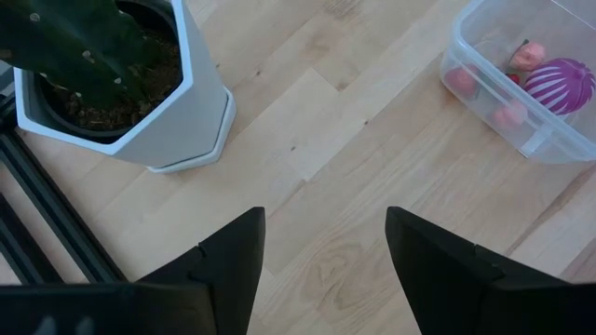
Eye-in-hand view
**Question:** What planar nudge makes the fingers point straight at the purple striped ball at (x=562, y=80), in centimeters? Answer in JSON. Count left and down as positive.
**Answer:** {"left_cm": -23.6, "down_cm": -3.9}

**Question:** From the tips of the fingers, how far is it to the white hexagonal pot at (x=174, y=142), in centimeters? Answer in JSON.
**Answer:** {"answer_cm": 19.3}

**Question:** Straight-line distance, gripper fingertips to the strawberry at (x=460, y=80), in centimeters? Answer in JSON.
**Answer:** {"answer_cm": 25.8}

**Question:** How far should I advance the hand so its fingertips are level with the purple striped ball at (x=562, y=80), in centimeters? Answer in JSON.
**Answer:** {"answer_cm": 19.8}

